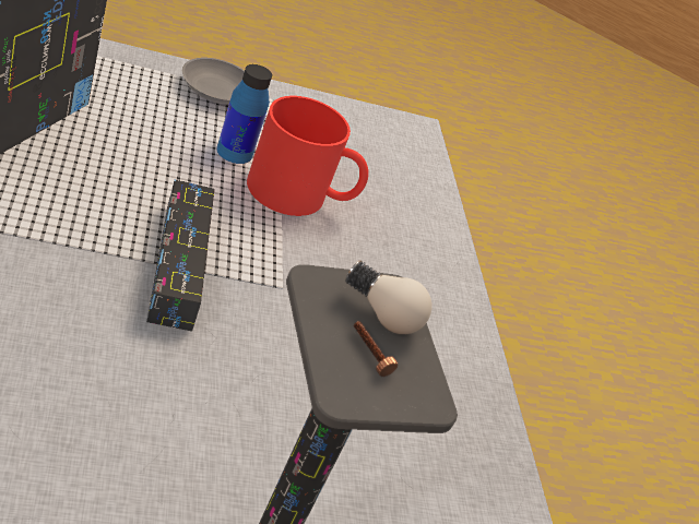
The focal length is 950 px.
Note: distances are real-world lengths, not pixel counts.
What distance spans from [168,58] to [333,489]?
2.123 ft

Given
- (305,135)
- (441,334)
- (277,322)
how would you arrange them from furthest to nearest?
(305,135)
(441,334)
(277,322)

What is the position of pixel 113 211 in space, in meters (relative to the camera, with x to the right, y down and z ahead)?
(-0.236, -0.051, 0.947)

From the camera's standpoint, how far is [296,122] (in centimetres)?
106.0

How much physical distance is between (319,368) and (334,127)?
56.3 cm

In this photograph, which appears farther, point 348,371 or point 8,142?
point 8,142

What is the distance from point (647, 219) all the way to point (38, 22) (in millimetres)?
2263

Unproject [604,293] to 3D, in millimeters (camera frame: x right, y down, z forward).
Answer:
(662, 81, 2466)

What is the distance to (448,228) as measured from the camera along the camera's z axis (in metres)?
1.12

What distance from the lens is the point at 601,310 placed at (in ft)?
7.88

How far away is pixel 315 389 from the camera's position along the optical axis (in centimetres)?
51.0

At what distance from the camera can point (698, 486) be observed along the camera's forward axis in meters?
2.03

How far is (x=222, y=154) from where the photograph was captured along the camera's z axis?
1073 mm

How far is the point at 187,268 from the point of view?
2.838 ft

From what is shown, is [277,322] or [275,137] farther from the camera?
[275,137]

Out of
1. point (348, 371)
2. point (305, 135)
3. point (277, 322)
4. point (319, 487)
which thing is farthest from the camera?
point (305, 135)

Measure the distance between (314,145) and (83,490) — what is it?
428 millimetres

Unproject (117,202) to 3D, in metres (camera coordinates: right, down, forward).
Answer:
(-0.234, -0.060, 0.959)

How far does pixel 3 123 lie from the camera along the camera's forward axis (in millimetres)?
932

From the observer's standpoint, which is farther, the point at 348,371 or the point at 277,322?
the point at 277,322

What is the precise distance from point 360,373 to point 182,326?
0.36 m

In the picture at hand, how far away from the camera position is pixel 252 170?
103.6 cm

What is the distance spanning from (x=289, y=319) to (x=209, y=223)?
12.2 centimetres
